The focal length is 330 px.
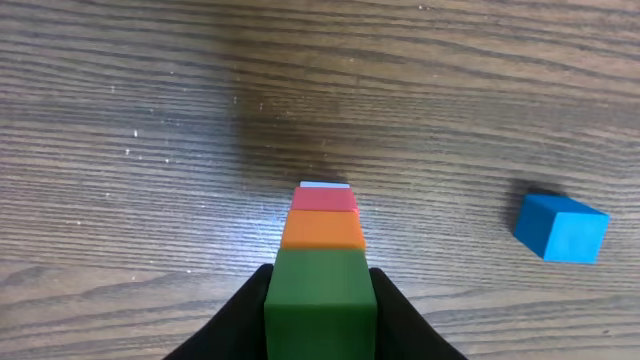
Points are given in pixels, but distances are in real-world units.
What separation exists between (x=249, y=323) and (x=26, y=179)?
0.177m

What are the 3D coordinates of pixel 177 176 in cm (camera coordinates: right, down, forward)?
(-7.4, -0.4, 17.1)

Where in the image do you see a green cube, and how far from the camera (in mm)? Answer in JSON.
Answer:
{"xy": [320, 312], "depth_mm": 73}

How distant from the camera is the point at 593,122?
0.166 metres

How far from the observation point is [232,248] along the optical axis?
18.3cm

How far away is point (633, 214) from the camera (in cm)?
18.0

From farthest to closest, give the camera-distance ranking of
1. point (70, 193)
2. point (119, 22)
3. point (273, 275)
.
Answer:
point (70, 193)
point (119, 22)
point (273, 275)

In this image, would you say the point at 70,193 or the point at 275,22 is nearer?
the point at 275,22

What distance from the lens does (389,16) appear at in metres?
0.151

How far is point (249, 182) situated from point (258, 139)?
23 mm

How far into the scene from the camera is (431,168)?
0.562 ft

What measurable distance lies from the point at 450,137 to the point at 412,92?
0.031m

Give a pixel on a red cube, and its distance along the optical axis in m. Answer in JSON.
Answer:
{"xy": [324, 198], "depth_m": 0.131}

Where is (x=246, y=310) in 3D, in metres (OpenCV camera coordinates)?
(-0.015, 0.027, 0.069)

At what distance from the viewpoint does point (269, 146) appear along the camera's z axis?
0.167m

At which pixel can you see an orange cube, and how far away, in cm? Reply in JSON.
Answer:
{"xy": [324, 230], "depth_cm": 10.5}

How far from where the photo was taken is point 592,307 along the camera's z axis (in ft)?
0.646

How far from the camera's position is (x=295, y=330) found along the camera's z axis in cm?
7.4

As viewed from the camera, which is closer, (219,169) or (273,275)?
(273,275)

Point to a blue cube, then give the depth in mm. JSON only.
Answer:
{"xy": [562, 227], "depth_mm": 154}
